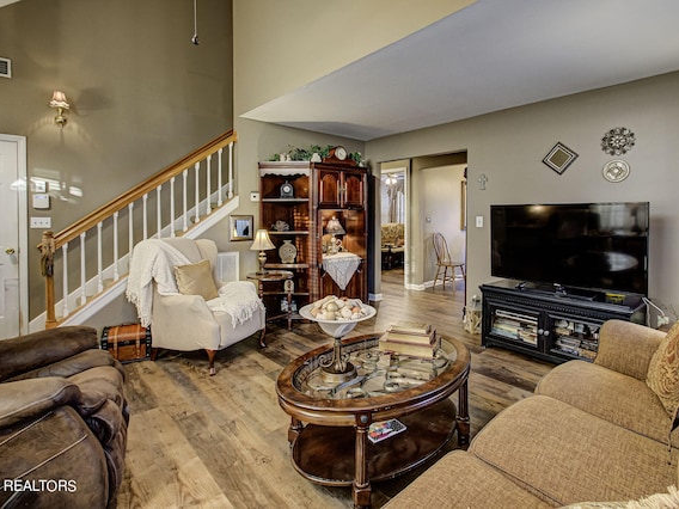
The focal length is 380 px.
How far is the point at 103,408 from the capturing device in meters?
1.48

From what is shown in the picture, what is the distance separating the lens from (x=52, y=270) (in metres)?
3.21

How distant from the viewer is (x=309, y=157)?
4573 millimetres

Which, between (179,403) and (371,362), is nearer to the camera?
(371,362)

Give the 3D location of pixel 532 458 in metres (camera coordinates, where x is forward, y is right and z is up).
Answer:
(1.21, 0.64, -0.67)

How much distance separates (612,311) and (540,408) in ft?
5.90

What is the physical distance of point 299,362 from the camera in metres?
1.96

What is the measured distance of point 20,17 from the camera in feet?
12.5

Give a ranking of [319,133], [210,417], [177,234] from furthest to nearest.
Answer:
[319,133]
[177,234]
[210,417]

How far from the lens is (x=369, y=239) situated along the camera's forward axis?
5792 mm

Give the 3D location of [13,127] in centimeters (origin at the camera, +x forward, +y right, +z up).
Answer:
(380, -320, 125)

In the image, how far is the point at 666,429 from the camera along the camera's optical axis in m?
1.36

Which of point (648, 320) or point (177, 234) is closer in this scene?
point (648, 320)

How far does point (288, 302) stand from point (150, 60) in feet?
11.0

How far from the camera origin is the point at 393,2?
2510 mm

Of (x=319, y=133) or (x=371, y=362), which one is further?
(x=319, y=133)

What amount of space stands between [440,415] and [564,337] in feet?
5.49

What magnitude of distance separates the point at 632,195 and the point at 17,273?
19.1 feet

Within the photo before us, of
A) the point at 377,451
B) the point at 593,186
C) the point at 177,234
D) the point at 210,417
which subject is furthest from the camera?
the point at 177,234

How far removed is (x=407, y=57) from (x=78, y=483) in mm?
2962

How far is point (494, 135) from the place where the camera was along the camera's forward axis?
406 centimetres

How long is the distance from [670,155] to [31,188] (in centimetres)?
584

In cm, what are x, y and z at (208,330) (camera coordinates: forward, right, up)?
(300, -103, -60)
